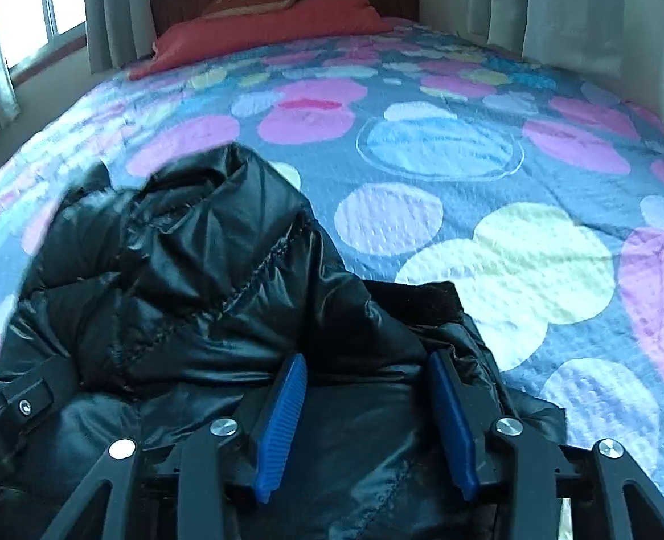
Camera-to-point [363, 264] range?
20.8 cm
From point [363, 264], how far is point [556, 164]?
22.2 cm
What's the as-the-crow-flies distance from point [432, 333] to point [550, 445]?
6.3 cm
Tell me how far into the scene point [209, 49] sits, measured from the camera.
97.9 cm
